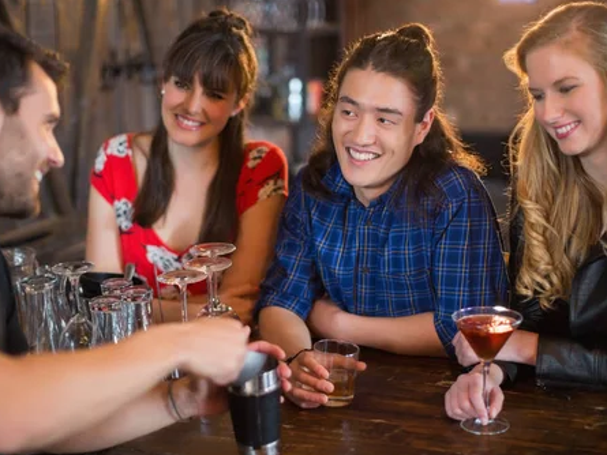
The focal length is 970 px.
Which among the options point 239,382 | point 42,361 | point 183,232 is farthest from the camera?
point 183,232

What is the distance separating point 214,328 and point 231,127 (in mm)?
1494

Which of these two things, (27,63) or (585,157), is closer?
(27,63)

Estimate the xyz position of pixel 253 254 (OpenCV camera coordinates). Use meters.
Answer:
(-0.14, 0.08, 2.76)

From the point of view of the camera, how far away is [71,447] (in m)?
1.76

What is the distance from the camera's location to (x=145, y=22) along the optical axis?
15.5 ft

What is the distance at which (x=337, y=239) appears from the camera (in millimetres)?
2473

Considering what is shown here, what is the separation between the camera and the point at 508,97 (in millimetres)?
6306

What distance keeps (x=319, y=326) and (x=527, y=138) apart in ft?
2.25

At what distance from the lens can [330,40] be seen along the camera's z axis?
6349mm

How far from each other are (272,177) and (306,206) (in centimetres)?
42

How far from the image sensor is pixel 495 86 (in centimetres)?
629

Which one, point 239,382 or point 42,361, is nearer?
point 42,361

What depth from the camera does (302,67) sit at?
6.04m

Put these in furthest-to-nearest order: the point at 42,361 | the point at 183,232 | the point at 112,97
the point at 112,97, the point at 183,232, the point at 42,361

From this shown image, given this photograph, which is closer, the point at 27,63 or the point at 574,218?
the point at 27,63

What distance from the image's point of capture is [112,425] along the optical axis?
1.77 meters

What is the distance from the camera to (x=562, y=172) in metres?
2.32

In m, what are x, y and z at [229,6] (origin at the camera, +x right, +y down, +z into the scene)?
(-0.46, -1.40, 6.12)

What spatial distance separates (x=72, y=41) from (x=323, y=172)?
2016mm

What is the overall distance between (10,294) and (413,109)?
1.12 metres

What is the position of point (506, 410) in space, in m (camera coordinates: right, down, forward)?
(0.41, 0.37, 1.95)

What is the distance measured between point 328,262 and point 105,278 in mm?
566
